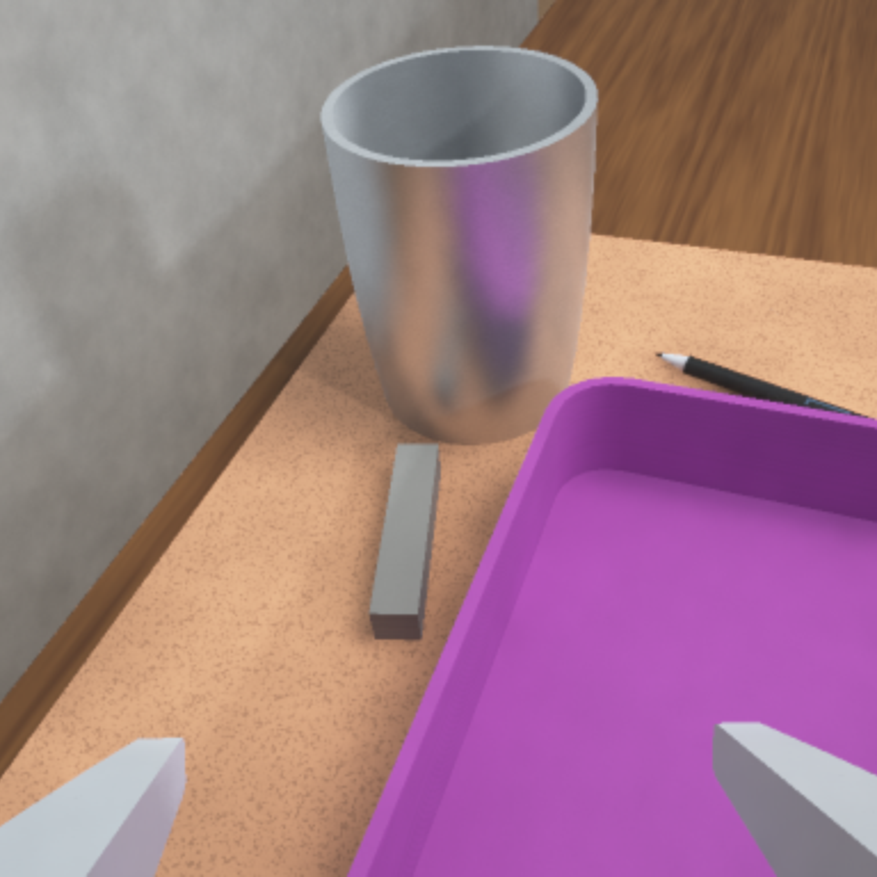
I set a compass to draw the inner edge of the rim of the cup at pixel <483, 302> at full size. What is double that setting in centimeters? 8.2 cm
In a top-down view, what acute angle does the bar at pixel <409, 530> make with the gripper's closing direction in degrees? 82°
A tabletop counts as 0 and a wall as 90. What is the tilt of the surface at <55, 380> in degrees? 90°
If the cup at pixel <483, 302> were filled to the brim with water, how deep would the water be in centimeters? 11.4 cm
